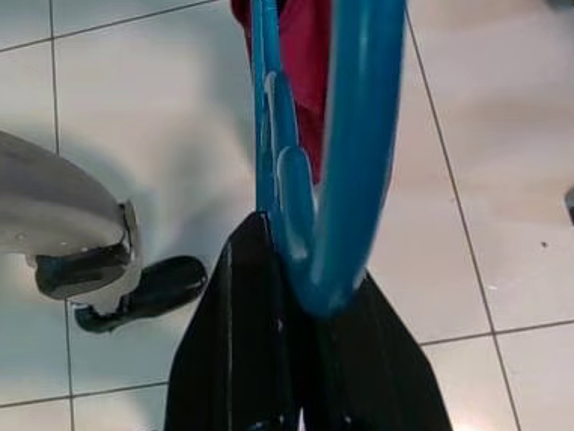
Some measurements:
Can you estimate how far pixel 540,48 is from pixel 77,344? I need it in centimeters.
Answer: 79.1
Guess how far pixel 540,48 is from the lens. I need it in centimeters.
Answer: 89.6
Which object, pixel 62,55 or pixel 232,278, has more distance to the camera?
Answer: pixel 62,55
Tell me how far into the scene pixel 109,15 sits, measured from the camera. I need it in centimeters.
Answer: 98.4
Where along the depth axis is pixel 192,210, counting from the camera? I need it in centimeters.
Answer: 90.3
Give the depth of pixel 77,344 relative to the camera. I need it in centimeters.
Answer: 87.5
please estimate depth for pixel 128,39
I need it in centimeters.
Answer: 97.3
